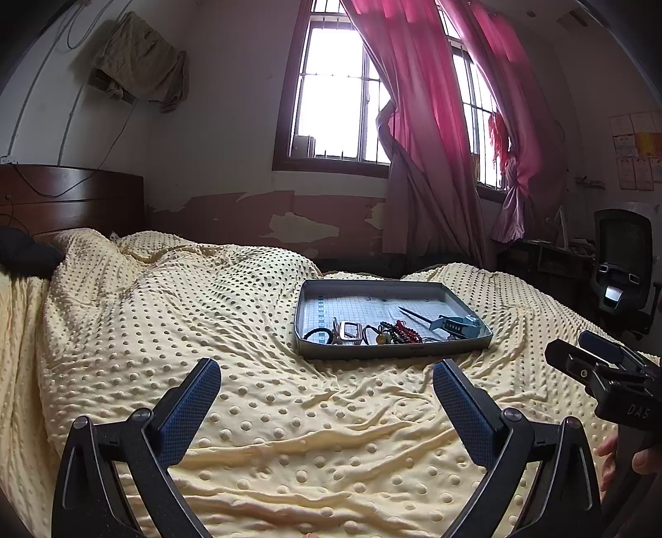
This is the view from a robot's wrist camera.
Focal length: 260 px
What is the distance between the camera and point [311, 231], in centimeters?
Answer:
About 137.6 cm
Please report the distance between the lens and point [504, 275]. Report lengths in centimeters.
Answer:
About 77.9 cm
What is the distance between the camera and point [291, 433], in centimeters?
Answer:
About 20.6 cm
Report the depth value at point [386, 454]. Report lengths in centimeters.
Answer:
About 18.6 cm
Compared with point [480, 382], is point [296, 128] closer to the camera? Yes or no?
Answer:
No
Camera distance of point [396, 135], in centimeters?
Answer:
About 126.8 cm
How far from point [291, 433] is point [504, 275], in centimeters?
Answer:
About 91.3 cm
Point [396, 135] is how far from point [296, 128], in centimeters?
Answer:
About 59.4 cm
